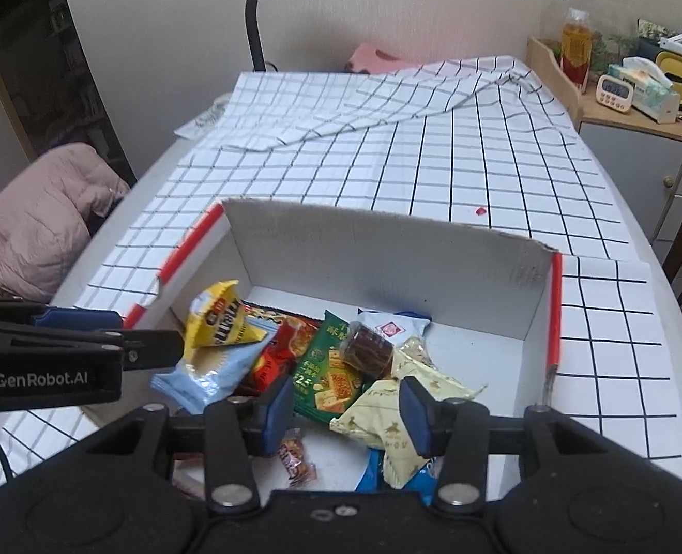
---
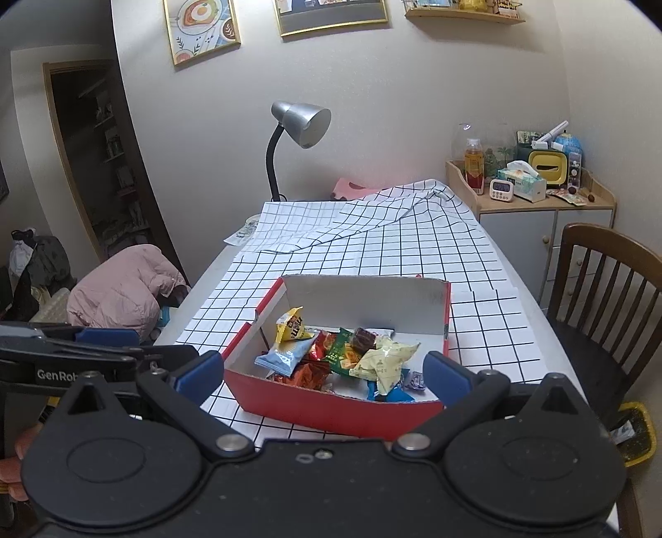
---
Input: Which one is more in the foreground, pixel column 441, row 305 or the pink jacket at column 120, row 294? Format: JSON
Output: {"value": "pixel column 441, row 305"}
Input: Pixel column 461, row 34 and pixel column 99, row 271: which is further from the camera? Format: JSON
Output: {"value": "pixel column 99, row 271"}
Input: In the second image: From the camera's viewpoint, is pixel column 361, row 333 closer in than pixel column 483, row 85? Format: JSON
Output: {"value": true}
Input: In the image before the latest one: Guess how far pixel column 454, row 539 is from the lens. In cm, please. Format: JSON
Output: {"value_cm": 4.5}
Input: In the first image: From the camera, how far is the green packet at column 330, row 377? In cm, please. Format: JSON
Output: {"value_cm": 26.9}
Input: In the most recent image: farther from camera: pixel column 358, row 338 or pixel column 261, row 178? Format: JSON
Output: {"value": "pixel column 261, row 178"}
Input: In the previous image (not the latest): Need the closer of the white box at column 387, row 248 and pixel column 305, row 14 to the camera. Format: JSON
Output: {"value": "white box at column 387, row 248"}
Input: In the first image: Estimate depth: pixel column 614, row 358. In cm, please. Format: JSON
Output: {"value_cm": 28.2}
